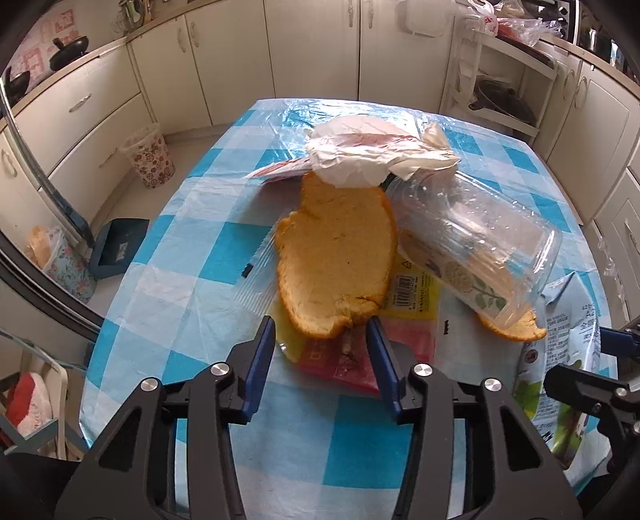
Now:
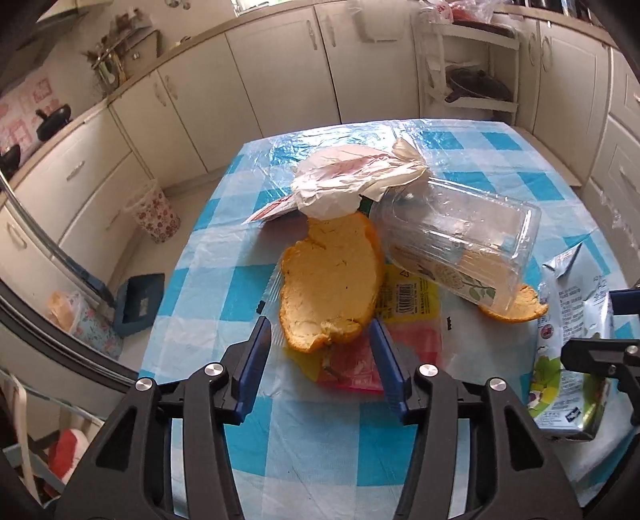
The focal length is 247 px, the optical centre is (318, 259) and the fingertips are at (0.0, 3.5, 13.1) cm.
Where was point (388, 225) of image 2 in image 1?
[406, 208]
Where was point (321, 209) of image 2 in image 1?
[340, 175]
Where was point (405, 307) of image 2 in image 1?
[403, 301]
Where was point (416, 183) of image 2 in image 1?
[444, 172]
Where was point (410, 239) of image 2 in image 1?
[427, 228]
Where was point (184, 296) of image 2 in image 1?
[165, 245]
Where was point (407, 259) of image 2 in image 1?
[417, 249]
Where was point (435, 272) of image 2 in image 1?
[445, 270]
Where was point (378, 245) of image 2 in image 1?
[394, 226]
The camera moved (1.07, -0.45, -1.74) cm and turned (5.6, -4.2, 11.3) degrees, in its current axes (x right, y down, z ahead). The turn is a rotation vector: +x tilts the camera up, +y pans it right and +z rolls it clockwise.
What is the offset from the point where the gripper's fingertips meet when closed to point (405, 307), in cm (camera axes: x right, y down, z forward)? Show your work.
In image 1: (403, 301)
Lens distortion: small
Without the rotation = (403, 301) rotated by (-5.6, 4.2, -11.3) degrees = (435, 307)
Parallax in x = 435 - 405 = 30 px
Pixels from centre = 435 - 318 = 117 px
Depth = (focal length · move right - pixels from centre · move ahead) / parallax = (247 · 1.07 - 117 · (-1.74)) / 30 = (264.29 - (-203.58)) / 30 = 467.87 / 30 = 15.6 cm
Right of the camera ≈ 5.9 cm
Down from the camera ≈ 3.2 cm
Offset = (right, down, depth) - fingertips = (5.9, 3.2, 15.6) - (0.0, 3.5, 13.1) = (5.9, -0.3, 2.5) cm
Between the fingers? no
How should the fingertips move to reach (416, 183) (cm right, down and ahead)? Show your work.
In image 1: (444, 172)
Lens distortion: too large to triangulate
Estimated depth ≈ 14.2 cm
Right of the camera ≈ 6.2 cm
Down from the camera ≈ -4.8 cm
Offset = (right, down, depth) - fingertips = (6.2, -4.8, 14.2) - (0.0, 3.5, 13.1) = (6.2, -8.3, 1.1) cm
Between the fingers? no
